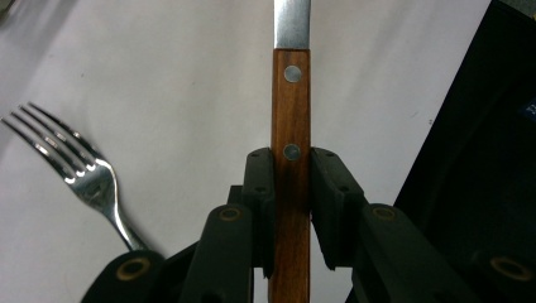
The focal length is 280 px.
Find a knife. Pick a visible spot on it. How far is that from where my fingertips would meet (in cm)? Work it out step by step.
Where the fingertips would meet: at (291, 170), depth ~ 11.4 cm
Knife: at (291, 126), depth ~ 8.4 cm
Forward = object depth - fingertip depth = 8.4 - 11.4 = -3.0 cm
Right of the fingertips ~ -0.2 cm
Down from the fingertips ~ -1.5 cm
Total distance = sqrt(forward**2 + right**2 + down**2) = sqrt((-3.0)**2 + (-0.2)**2 + (-1.5)**2) = 3.4 cm
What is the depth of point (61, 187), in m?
0.151
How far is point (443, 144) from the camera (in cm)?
17.9
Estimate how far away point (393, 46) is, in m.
0.173
